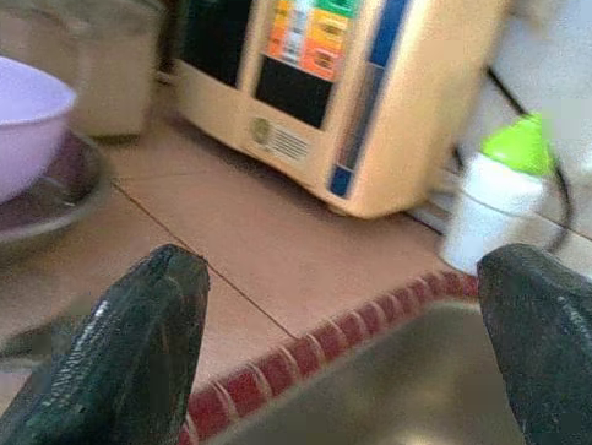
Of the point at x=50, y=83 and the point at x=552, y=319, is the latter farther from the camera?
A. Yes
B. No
B
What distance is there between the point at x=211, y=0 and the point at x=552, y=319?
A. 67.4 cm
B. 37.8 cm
B
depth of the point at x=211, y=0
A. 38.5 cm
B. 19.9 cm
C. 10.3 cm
A
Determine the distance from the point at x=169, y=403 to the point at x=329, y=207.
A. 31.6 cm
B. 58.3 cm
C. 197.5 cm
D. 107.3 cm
A
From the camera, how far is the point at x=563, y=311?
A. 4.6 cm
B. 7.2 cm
B
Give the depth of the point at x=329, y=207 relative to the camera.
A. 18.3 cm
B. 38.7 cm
B
